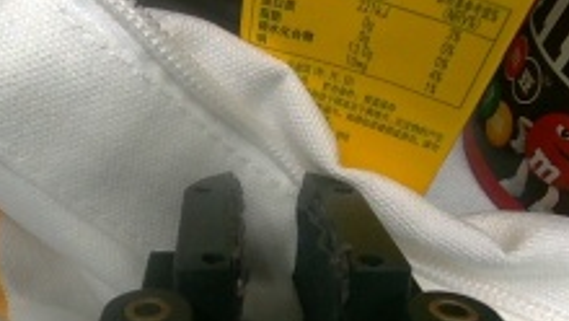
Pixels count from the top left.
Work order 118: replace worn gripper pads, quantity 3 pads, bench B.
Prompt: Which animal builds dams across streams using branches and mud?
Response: Beavers build dams across streams using branches and mud.

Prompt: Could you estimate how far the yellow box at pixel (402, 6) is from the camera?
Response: 8.9 centimetres

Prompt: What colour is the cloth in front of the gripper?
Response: The cloth is white.

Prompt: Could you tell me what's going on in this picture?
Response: A dark two-jawed gripper hovers over folded white fabric, with a package printed with a nutrition table and part of an M&M's container behind it.

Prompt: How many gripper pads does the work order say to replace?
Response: The work order says to replace 3 pads.

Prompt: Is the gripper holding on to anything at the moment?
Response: Its jaws are open with nothing clearly held between them, though they are right over the white fabric.

